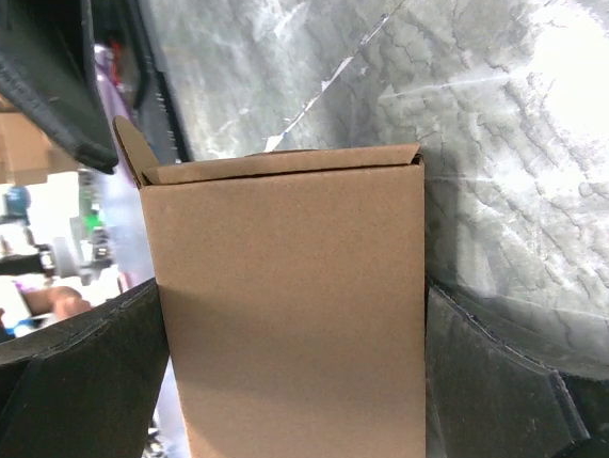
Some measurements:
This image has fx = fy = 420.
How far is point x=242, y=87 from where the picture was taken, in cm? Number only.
24
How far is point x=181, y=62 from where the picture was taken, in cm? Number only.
31
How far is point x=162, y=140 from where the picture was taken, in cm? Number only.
38
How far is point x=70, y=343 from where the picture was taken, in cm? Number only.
9
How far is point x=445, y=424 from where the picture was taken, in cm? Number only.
11
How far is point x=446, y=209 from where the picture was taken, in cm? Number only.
14
